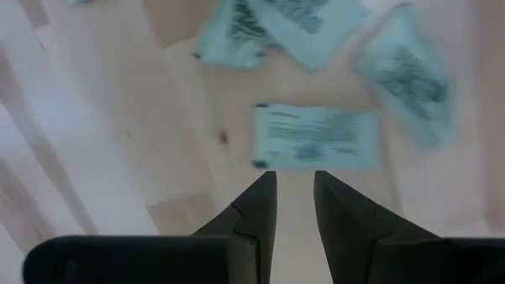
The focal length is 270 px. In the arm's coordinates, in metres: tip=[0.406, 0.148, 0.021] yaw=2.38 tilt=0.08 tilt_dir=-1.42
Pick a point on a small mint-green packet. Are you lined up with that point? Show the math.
Small mint-green packet: pixel (311, 137)
Spot straight below the gripper: (295, 157)
Offset right in the picture: about 0.007 m
Offset up in the picture: about 0.010 m
Picture right, in the arm's axes = (cos(yaw), sin(yaw)) = (cos(2.38), sin(2.38)) = (-0.724, 0.690)
Picture up, in the arm's axes = (-sin(yaw), cos(yaw)) = (-0.690, -0.724)
Move = offset right * picture right + offset up * picture up = 0.007 * (-0.724, 0.690) + 0.010 * (-0.690, -0.724) = (-0.012, -0.002) m
Goal = tip + move = (0.406, 0.148) + (-0.012, -0.002) = (0.394, 0.146) m
Distance to move = sqrt((-0.012)^2 + (-0.002)^2) = 0.012 m
Lined up (within 0.02 m)? 0.012 < 0.02, so yes
